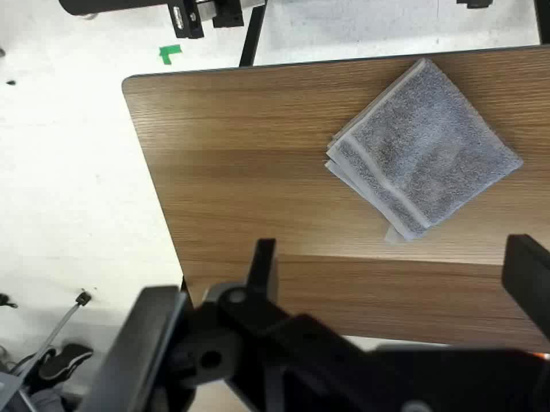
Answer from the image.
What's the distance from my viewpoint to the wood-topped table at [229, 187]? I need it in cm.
62.1
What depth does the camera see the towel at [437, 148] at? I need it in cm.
49.1
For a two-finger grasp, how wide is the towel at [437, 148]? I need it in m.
0.173
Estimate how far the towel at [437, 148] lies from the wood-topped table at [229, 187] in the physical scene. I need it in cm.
30.3
